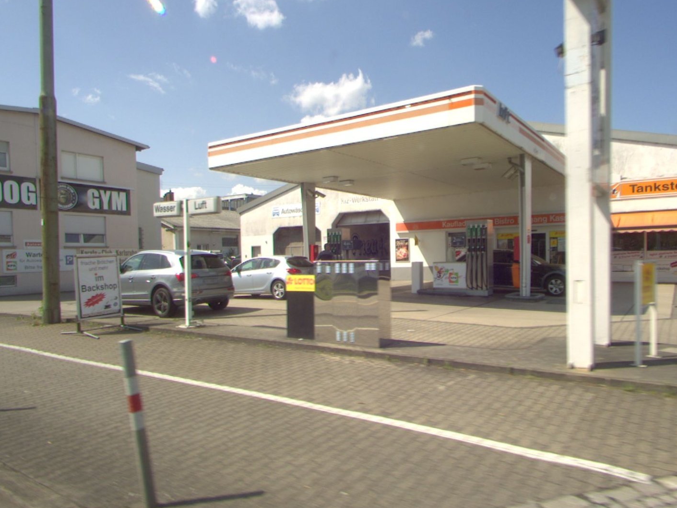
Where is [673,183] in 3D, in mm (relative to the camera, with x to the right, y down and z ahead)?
(13198, -2691, 17646)

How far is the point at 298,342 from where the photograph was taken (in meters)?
7.44

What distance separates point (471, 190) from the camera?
71.7 ft

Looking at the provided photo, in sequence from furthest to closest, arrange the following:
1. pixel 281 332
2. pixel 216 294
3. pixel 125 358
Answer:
pixel 216 294 → pixel 281 332 → pixel 125 358

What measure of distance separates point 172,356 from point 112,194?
834 inches

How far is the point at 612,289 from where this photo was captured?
6305mm

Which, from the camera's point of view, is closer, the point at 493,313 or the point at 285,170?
the point at 493,313

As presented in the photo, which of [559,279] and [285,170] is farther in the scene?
[285,170]

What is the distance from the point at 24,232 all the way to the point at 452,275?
19.4 m

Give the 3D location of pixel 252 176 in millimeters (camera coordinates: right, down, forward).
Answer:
(-3077, -2667, 17424)

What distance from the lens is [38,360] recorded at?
7.29 meters

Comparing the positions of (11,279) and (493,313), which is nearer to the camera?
(493,313)

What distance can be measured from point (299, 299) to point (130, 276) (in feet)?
23.1

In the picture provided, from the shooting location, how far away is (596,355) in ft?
16.7

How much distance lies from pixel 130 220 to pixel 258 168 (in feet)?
44.5

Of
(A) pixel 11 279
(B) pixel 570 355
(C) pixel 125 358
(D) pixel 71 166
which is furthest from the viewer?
(D) pixel 71 166

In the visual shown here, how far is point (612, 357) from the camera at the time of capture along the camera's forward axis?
5732 mm

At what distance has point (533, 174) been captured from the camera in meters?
17.2

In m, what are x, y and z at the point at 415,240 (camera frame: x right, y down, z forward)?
(4.06, -0.68, 24.27)

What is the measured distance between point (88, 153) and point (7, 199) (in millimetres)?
4455

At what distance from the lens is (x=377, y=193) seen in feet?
74.2

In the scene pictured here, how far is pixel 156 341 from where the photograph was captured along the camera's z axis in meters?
8.50

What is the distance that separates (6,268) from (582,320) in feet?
79.3
